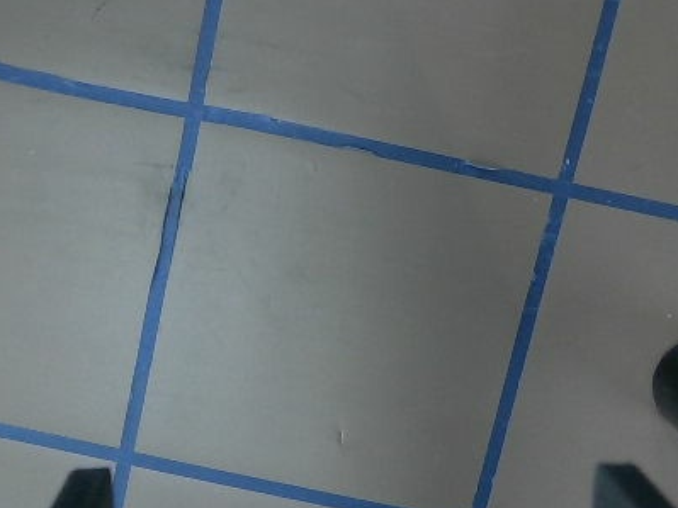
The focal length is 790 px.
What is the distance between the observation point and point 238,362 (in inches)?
20.72

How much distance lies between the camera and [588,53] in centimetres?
49.7

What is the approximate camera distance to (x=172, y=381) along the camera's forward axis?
52.7 cm

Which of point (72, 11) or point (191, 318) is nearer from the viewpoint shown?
point (72, 11)

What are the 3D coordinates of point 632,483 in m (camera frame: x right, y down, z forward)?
(0.050, 0.039, 0.141)

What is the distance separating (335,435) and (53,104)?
28.6cm

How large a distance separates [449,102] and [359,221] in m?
0.095

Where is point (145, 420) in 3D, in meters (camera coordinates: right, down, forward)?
(-0.131, 0.112, 0.531)

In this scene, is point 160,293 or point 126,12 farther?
point 160,293

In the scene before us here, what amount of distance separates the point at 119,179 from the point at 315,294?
0.485 feet

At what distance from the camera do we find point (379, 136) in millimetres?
501

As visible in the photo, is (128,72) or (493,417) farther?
(493,417)

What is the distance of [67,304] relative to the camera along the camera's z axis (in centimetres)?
51.3

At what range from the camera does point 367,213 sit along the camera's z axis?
1.676 feet

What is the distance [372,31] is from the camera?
1.600ft

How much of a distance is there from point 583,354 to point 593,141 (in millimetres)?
140

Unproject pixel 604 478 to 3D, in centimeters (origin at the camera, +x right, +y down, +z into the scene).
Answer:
(4.7, 4.0, 14.7)

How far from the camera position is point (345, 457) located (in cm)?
54.3

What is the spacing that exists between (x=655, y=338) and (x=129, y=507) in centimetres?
37.0

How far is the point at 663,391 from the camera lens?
0.524 metres

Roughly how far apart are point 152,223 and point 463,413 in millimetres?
242
